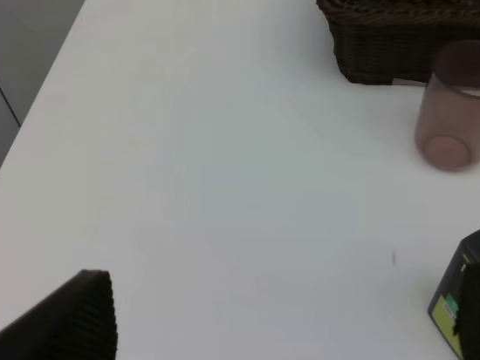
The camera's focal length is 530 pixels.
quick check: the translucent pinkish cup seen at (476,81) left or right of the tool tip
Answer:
Right
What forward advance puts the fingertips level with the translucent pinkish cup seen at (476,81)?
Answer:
28.9 cm
